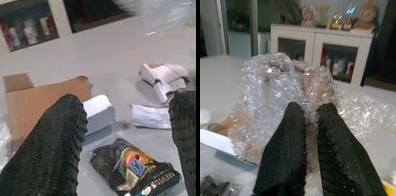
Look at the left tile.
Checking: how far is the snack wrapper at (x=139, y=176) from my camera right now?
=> Maybe 27.5 cm.
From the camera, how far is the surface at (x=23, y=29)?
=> Maybe 127.4 cm.
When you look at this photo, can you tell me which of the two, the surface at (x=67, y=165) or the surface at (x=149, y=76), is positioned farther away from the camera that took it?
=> The surface at (x=149, y=76) is further away.
